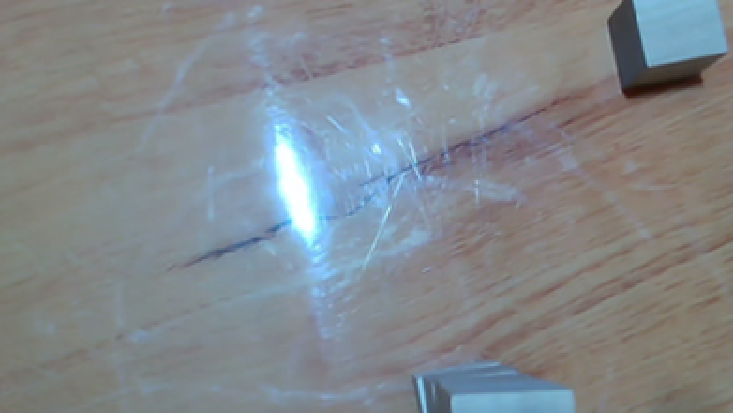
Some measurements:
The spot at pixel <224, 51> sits 13.2 inches from the camera.
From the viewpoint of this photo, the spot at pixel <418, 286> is 12.8 inches away.
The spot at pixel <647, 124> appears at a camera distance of 13.2 inches.
